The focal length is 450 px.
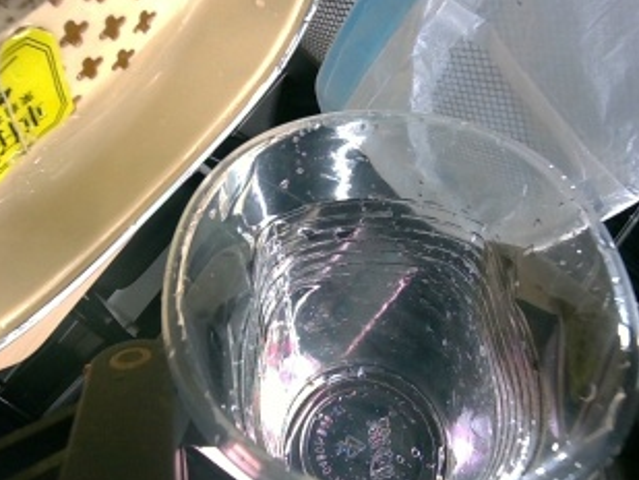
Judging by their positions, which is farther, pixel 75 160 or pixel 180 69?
pixel 180 69

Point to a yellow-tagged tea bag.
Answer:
(5, 102)

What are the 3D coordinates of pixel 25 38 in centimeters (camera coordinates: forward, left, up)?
(21.2, 13.6, 9.4)

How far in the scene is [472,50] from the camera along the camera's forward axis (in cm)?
20.1

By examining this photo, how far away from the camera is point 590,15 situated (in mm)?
173

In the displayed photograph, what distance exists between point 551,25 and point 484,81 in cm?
3.4

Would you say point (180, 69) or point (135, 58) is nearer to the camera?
point (135, 58)

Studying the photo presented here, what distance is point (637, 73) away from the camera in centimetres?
17.5

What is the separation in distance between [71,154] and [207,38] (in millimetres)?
133

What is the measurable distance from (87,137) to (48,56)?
81mm

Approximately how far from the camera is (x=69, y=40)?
0.236 meters

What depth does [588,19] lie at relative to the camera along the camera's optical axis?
0.173 m

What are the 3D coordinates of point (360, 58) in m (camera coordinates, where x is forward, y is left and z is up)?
(0.233, -0.022, 0.094)

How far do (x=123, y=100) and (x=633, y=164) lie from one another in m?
0.303

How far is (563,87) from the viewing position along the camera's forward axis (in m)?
0.190

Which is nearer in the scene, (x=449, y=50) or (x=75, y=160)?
(x=449, y=50)

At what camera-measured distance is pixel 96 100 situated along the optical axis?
28.7 centimetres

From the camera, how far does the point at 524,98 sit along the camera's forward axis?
200 millimetres
